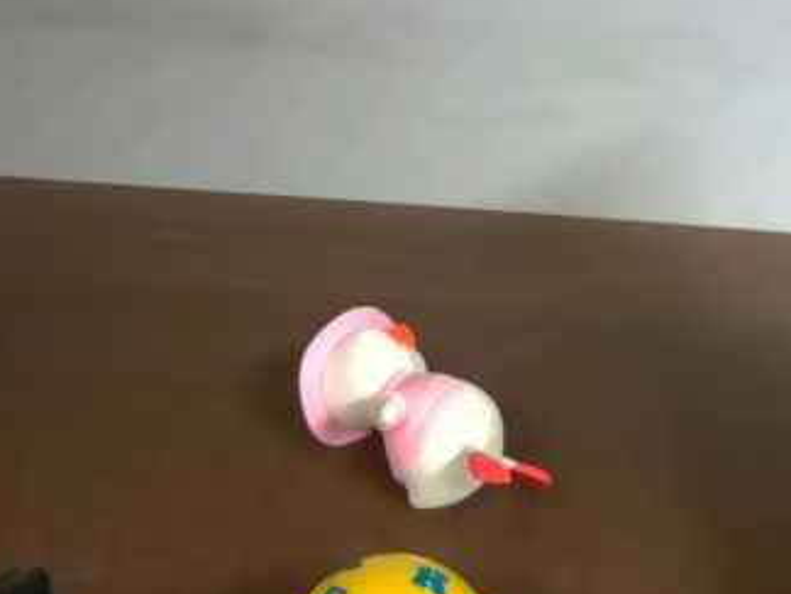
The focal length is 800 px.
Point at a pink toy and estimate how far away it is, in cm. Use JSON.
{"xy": [372, 387], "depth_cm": 35.1}
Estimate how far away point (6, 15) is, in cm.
56.2
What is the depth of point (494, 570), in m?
0.319
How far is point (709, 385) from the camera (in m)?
0.441
